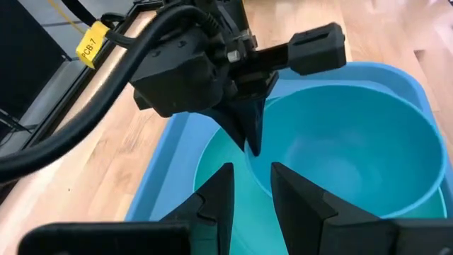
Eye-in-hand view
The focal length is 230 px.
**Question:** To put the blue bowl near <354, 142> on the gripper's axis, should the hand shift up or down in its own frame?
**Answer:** down

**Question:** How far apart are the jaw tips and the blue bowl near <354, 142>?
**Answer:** approximately 17.4 centimetres

